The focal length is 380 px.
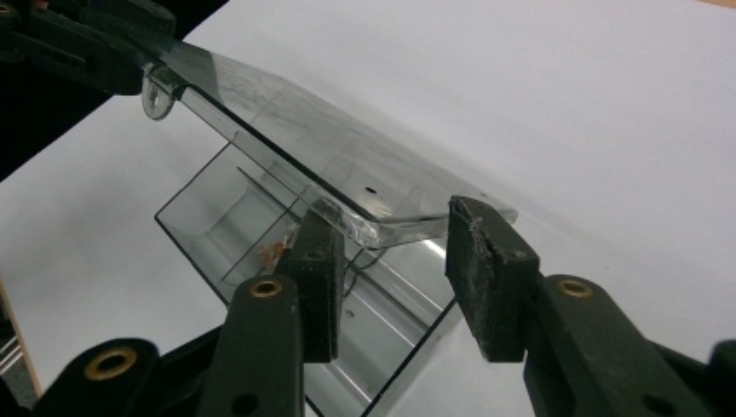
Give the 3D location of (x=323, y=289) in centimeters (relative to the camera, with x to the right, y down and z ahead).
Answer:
(-0.8, 1.6, 7.4)

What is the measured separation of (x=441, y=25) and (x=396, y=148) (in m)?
0.130

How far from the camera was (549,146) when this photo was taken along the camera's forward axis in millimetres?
241

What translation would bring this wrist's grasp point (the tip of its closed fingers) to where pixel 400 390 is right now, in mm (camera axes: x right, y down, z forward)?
(8, 89, 85)

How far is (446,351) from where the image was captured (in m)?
0.202

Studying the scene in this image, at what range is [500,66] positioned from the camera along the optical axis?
0.922 ft

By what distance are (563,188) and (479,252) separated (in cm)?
17.1

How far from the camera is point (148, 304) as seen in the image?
268 mm

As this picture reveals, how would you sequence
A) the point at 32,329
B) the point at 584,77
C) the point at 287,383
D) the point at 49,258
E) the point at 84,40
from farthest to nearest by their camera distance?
the point at 49,258 → the point at 32,329 → the point at 584,77 → the point at 84,40 → the point at 287,383

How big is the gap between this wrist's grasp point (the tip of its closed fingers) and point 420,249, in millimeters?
123

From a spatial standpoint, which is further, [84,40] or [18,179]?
[18,179]

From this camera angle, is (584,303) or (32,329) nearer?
(584,303)

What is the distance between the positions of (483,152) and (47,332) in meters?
0.343

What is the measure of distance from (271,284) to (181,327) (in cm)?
22.2

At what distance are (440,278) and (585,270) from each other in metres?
0.078

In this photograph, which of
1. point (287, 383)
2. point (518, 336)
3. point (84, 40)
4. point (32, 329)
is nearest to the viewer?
point (287, 383)

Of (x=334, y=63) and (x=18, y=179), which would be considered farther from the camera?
(x=18, y=179)

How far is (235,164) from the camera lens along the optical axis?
264 mm

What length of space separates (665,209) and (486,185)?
95 millimetres

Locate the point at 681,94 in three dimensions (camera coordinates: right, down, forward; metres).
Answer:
(0.195, -0.070, 0.233)

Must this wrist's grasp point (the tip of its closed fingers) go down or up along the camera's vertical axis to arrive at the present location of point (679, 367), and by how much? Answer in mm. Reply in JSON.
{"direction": "down", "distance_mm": 19}

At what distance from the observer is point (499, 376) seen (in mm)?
190

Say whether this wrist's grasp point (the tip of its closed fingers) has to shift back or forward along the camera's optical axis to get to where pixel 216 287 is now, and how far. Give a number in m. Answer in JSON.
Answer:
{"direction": "forward", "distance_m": 0.097}

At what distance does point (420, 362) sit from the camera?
201 mm

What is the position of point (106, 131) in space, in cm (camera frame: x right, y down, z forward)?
(-26.3, -7.8, 37.9)

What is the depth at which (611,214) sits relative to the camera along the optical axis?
21.1cm

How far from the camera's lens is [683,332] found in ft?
0.582
